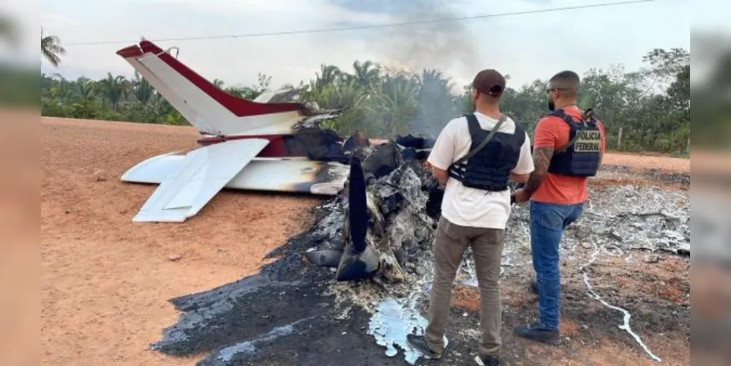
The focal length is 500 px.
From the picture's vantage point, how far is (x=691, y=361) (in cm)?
111

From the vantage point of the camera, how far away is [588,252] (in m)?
6.19

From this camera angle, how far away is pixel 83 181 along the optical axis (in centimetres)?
871

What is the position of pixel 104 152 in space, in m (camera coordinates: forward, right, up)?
(10.97, -5.78, 0.67)

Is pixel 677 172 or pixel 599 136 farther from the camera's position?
pixel 677 172

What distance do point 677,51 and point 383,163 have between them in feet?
60.0

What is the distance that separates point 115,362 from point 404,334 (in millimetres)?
2154

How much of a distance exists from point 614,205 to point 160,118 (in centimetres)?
2313

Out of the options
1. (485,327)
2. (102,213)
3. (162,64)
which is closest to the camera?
(485,327)

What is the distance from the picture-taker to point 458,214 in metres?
3.27

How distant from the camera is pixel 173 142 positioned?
14688mm

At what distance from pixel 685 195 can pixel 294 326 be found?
7.57 m

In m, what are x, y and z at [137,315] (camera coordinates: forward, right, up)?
(4.44, -2.04, -1.18)

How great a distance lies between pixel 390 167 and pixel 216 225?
262 cm

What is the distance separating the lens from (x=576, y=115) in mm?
3736

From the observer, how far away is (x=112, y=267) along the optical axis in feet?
18.3

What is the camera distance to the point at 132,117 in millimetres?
25547

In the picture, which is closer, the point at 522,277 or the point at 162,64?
the point at 522,277

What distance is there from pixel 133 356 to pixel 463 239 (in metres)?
2.59

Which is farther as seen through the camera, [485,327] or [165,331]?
[165,331]

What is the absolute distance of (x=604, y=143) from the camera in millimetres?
3957

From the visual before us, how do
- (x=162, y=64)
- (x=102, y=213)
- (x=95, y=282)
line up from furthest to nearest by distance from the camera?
(x=162, y=64)
(x=102, y=213)
(x=95, y=282)

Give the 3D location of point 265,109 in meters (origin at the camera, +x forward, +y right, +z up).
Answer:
(9.40, -1.90, 1.39)
